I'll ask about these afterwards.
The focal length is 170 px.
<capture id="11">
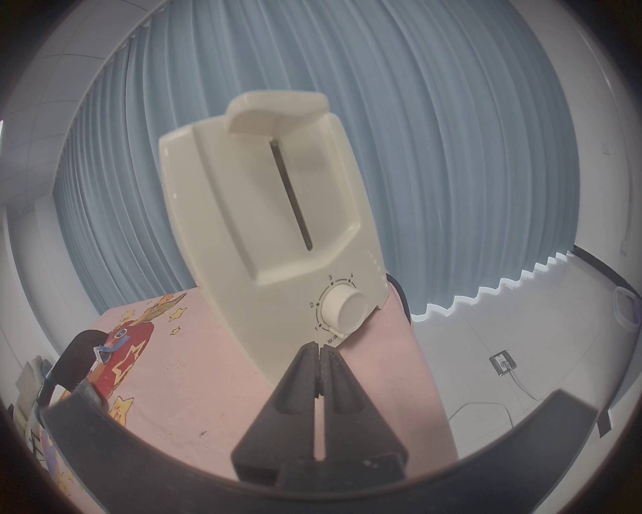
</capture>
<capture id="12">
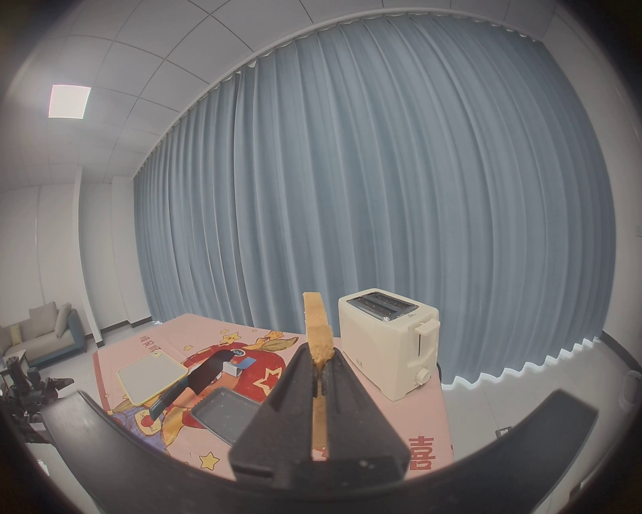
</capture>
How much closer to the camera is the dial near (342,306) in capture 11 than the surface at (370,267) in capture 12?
34.6 inches.
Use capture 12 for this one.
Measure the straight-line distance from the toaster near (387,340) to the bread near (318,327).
Approx. 9.3 inches.
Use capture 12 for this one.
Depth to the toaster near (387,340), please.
Approx. 10.6 inches.
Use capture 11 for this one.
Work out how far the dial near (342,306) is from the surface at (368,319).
Approx. 2.3 inches.
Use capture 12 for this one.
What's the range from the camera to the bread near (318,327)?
Approx. 3.6 inches.
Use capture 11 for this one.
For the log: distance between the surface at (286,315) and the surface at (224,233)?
Approx. 2.0 inches.
